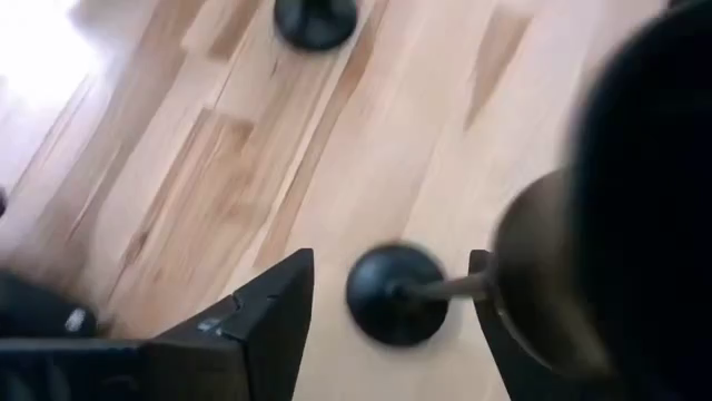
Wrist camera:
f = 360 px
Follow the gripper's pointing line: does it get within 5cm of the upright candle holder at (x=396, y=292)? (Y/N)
N.

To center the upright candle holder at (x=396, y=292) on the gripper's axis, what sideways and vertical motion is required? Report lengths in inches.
Right by 0.6in / down by 3.4in.

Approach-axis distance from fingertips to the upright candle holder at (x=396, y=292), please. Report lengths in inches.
4.5in.

